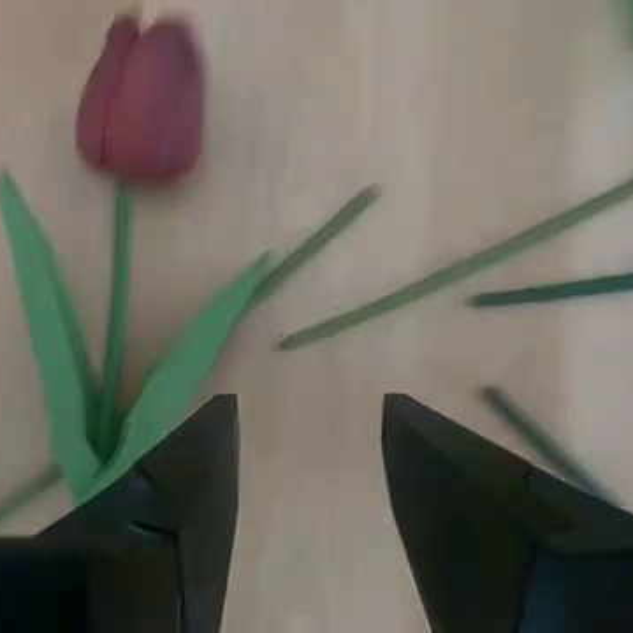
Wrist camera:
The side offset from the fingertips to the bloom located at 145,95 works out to 41 mm left.
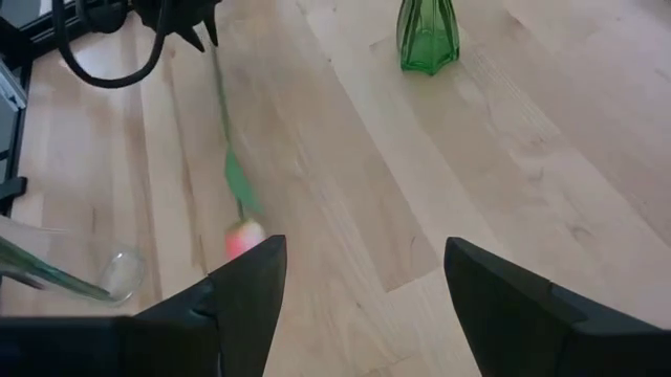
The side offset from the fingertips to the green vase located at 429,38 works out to 78 mm right.
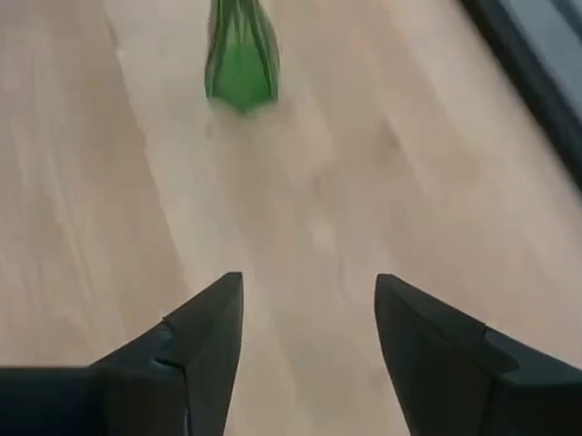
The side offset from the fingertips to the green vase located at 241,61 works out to 36 mm left.
